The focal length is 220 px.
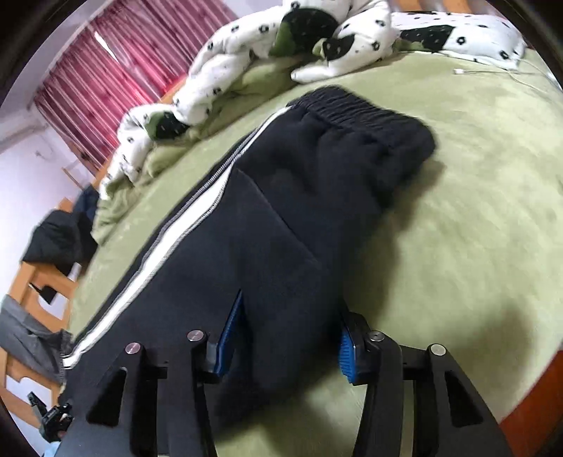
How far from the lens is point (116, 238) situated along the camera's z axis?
0.616 metres

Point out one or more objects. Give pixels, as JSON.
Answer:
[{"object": "white cable", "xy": [493, 71]}]

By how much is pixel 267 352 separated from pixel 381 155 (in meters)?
0.128

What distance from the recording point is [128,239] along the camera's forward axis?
1.568 ft

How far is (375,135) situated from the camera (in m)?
0.122

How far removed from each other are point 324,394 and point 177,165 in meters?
0.719

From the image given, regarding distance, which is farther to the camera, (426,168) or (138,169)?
(138,169)

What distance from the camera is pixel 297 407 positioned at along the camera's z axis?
89 millimetres

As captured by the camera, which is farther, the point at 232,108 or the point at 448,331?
the point at 232,108

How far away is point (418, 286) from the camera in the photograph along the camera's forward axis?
0.098 m

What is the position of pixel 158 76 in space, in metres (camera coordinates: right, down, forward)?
(-1.383, -1.764, 1.566)

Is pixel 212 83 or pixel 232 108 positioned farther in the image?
pixel 232 108

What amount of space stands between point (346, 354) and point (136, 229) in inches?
22.85

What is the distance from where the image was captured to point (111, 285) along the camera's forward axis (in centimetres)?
38.0

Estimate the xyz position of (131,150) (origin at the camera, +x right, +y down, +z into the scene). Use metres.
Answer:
(-0.586, -0.337, 0.628)

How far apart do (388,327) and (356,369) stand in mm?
44

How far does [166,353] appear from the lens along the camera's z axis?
63 millimetres

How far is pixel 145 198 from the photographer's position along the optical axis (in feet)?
2.067
